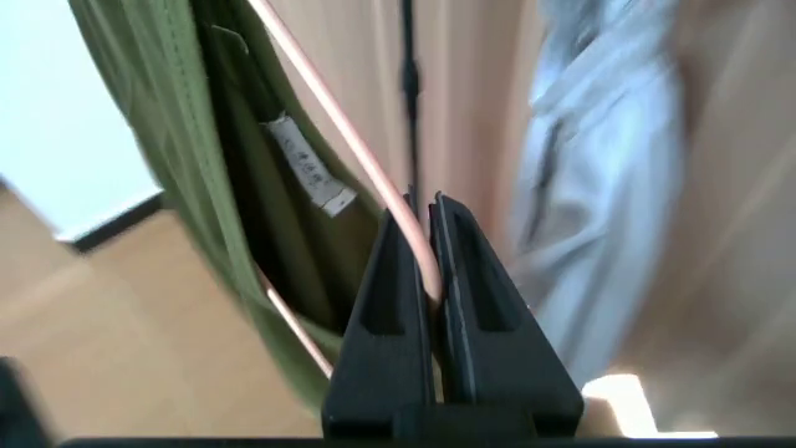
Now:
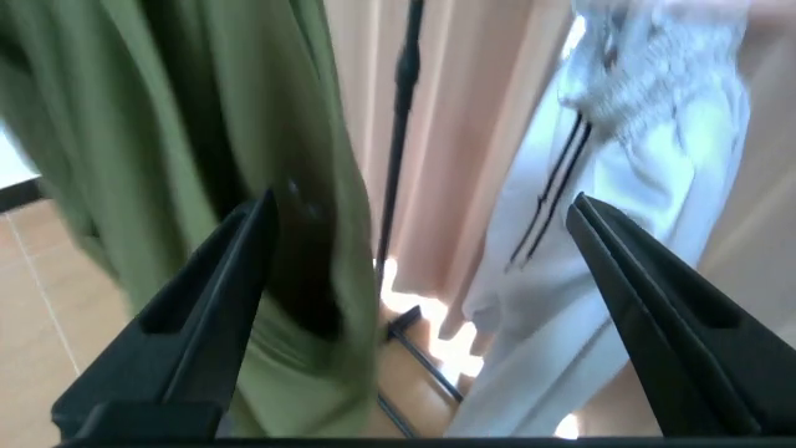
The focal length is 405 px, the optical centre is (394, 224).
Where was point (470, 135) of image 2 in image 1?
[484, 130]
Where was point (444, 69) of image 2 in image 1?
[448, 74]
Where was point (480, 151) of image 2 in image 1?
[496, 143]
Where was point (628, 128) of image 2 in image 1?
[574, 137]
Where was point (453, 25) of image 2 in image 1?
[448, 33]
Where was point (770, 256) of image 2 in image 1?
[793, 215]
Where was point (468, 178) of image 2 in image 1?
[489, 170]
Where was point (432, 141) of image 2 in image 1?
[448, 141]
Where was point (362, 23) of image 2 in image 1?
[368, 41]
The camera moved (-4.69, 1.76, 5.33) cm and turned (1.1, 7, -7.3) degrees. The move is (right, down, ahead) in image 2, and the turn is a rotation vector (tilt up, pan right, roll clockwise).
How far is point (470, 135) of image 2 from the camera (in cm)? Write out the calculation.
Same point in image 1: (484, 130)
Lens distortion: small
Without the rotation = (484, 130) rotated by (-1.1, -7, 7.3) degrees = (443, 149)
Parallax in x = 443 − 470 = -27 px
Pixels from centre = 443 − 394 = 49 px
Depth = (focal length × move right − pixels from centre × move ahead) ÷ parallax = (405 × (-4.69) − 49 × 5.33) ÷ (-27) = (-1899.45 − 261.17) ÷ (-27) = -2160.62 ÷ (-27) = 80.0 cm
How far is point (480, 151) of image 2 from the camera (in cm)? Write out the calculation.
Same point in image 1: (496, 143)
Lens distortion: small
Without the rotation = (496, 143) rotated by (-1.1, -7, 7.3) degrees = (453, 163)
Parallax in x = 453 − 480 = -27 px
Pixels from centre = 453 − 394 = 59 px
Depth = (focal length × move right − pixels from centre × move ahead) ÷ parallax = (405 × (-4.69) − 59 × 5.33) ÷ (-27) = (-1899.45 − 314.47) ÷ (-27) = -2213.92 ÷ (-27) = 82.0 cm
